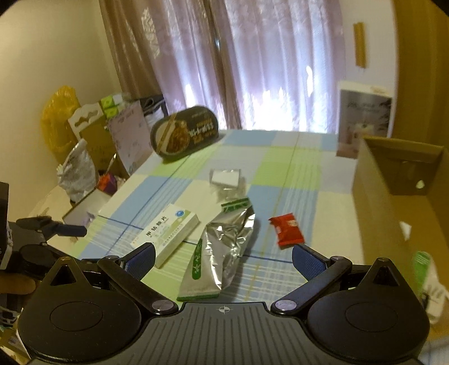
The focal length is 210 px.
| point-to-point distance the dark oval food bowl at pixel (184, 133)–the small red packet at pixel (288, 229) (m) | 0.405 |
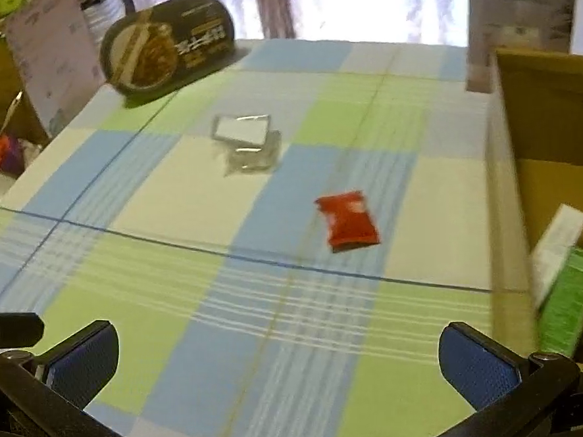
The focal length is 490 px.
| point-to-point distance the green carton at pixel (568, 299)–the red sachet at pixel (347, 218) (m) | 0.212 |
